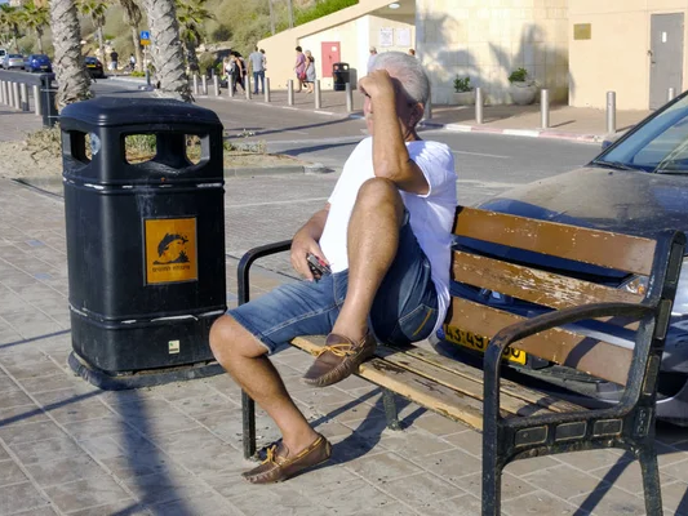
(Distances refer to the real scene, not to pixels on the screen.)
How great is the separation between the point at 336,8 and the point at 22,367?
45775mm

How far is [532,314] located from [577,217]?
671 millimetres

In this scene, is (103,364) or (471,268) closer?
(471,268)

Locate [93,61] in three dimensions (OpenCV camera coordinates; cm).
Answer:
(-1512, -1188, 6568)

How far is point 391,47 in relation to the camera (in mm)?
40278

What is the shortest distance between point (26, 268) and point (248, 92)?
31.9m

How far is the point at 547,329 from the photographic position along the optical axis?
371 centimetres

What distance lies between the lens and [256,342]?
13.8 feet

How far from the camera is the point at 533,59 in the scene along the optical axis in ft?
107

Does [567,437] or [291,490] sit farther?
[291,490]

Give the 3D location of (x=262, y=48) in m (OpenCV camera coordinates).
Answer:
(-3.73, -9.61, 49.95)

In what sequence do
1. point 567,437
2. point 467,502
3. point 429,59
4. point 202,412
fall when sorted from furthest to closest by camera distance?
point 429,59, point 202,412, point 467,502, point 567,437

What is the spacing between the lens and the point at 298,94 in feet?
140

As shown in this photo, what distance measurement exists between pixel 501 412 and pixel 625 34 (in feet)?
84.0

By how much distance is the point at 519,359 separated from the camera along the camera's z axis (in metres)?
4.79

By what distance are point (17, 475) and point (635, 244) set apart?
2657mm

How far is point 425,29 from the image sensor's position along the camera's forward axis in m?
34.6

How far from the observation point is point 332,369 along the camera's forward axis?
3984 mm

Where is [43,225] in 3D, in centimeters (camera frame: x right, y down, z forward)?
(-305, -33, 1103)

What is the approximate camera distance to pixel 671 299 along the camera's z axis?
3.62 meters

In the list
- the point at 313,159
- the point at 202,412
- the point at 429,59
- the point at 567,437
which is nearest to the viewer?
the point at 567,437

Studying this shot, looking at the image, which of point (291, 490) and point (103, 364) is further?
point (103, 364)

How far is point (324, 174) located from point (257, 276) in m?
8.22
